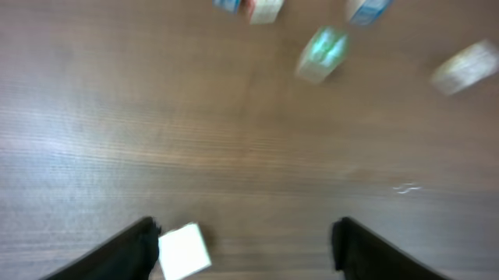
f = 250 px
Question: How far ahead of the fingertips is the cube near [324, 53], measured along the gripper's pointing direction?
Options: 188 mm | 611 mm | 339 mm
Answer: 188 mm

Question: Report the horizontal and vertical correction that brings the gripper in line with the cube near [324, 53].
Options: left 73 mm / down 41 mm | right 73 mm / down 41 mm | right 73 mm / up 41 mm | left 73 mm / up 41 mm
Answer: right 73 mm / up 41 mm

